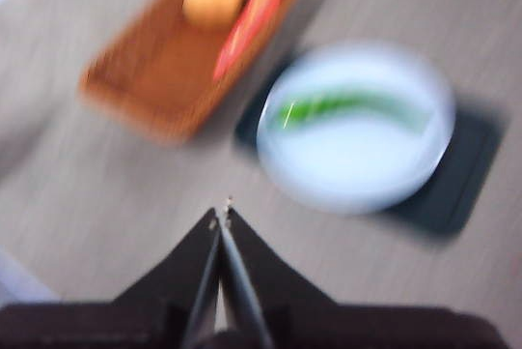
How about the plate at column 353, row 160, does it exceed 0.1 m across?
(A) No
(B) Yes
B
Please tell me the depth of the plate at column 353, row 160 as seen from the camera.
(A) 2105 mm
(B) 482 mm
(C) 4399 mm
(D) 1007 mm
B
